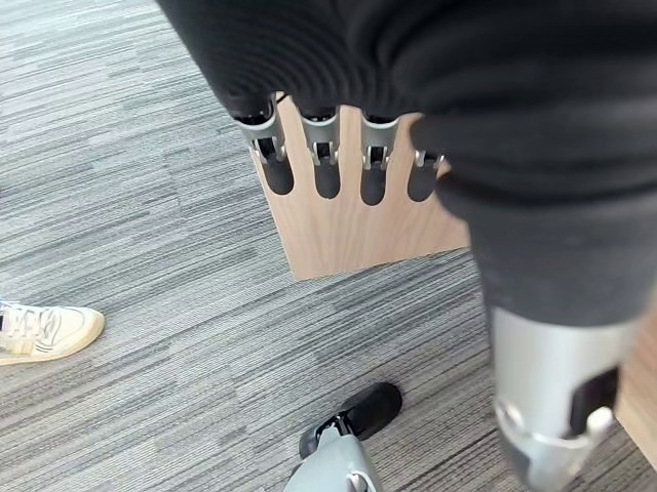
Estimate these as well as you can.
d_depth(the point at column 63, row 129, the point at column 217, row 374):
263 millimeters
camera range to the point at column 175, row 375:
550 millimeters
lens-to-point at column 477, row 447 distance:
499 millimeters
